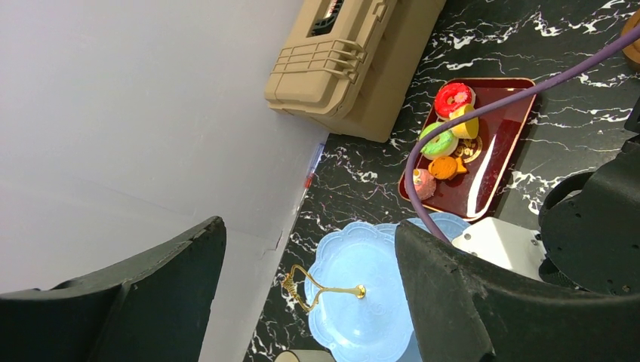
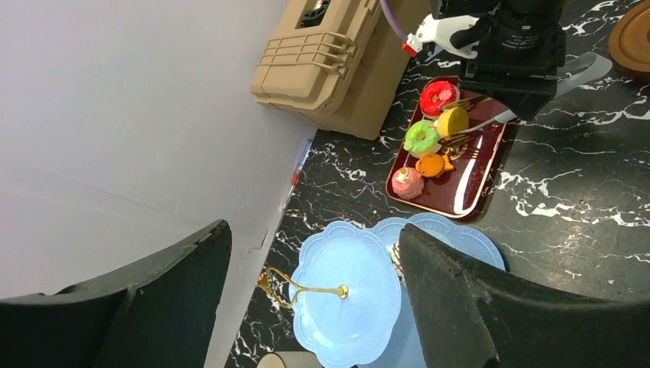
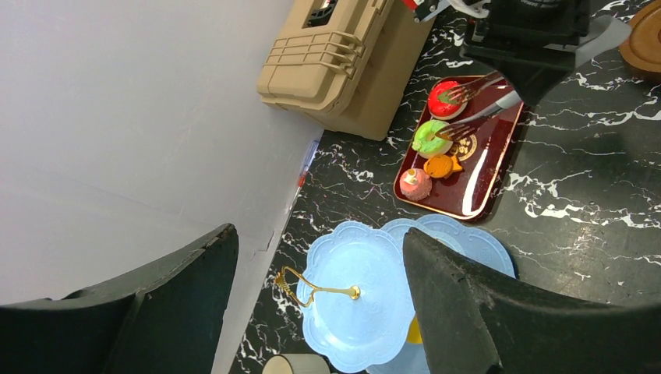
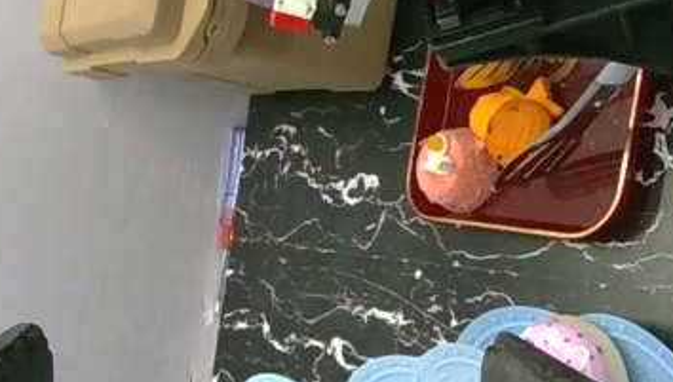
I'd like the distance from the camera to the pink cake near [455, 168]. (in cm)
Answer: 53.7
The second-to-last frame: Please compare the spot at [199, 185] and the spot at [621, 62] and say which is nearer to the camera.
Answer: spot at [621, 62]
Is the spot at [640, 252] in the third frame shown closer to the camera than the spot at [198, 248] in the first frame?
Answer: No.
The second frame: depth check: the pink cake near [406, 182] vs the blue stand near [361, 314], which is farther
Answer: pink cake
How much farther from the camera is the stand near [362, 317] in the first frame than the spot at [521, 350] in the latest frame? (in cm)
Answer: 22.5
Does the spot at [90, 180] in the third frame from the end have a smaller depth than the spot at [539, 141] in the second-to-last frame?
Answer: No.
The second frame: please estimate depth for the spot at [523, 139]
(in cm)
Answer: 48.5
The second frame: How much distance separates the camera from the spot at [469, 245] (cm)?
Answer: 48.0
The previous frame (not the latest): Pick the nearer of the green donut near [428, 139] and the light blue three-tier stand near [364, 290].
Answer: light blue three-tier stand
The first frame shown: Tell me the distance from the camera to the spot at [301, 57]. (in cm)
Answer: 61.8
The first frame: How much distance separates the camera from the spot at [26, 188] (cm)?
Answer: 54.7
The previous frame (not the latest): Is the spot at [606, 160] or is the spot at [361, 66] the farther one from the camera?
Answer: spot at [361, 66]
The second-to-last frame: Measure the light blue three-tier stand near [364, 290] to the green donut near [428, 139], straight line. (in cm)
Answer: 32.3
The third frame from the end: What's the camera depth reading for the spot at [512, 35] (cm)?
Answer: 31.9
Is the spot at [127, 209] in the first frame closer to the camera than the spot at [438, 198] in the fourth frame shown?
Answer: No.
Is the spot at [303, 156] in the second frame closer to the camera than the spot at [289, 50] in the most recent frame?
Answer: No.
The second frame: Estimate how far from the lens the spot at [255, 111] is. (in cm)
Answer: 74.7
